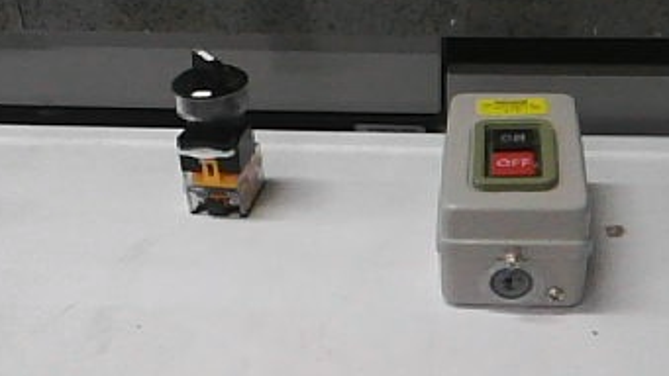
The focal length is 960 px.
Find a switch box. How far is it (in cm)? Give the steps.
Location: (513, 206)
Endpoints: (440, 200), (587, 200)
Span in the image = 587 − 440 = 147 px
Actual span ≈ 5.5 cm
Depth = focal length × actual span ÷ span in the image = 960 × 5.5 ÷ 147 = 35.9 cm
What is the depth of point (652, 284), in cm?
39.8
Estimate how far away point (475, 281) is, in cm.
38.1
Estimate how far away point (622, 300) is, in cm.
39.1
